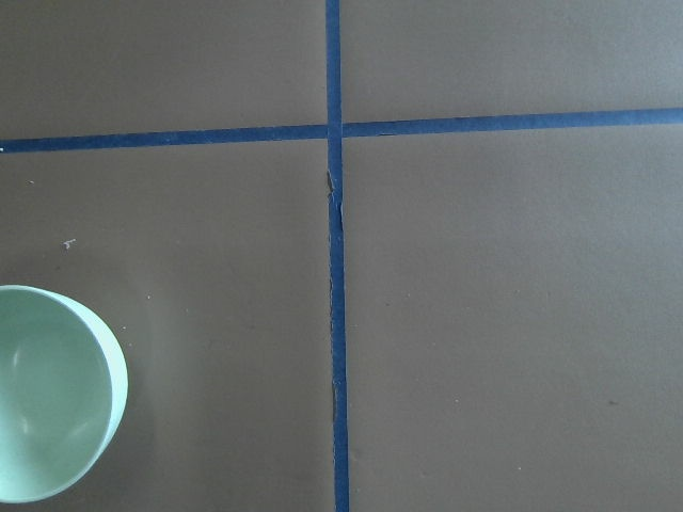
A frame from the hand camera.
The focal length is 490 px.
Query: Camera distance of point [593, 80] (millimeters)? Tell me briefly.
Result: Along the camera's viewing axis, point [593, 80] is 340 millimeters out.
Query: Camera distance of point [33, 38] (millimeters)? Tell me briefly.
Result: Along the camera's viewing axis, point [33, 38] is 370 millimeters out.
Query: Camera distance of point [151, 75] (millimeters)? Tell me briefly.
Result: Along the camera's viewing axis, point [151, 75] is 363 millimeters out.
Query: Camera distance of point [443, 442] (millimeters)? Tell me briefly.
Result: Along the camera's viewing axis, point [443, 442] is 345 millimeters out.
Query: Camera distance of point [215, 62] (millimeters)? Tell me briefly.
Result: Along the camera's viewing axis, point [215, 62] is 360 millimeters out.
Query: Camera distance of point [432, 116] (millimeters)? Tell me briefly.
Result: Along the camera's viewing axis, point [432, 116] is 348 millimeters out.
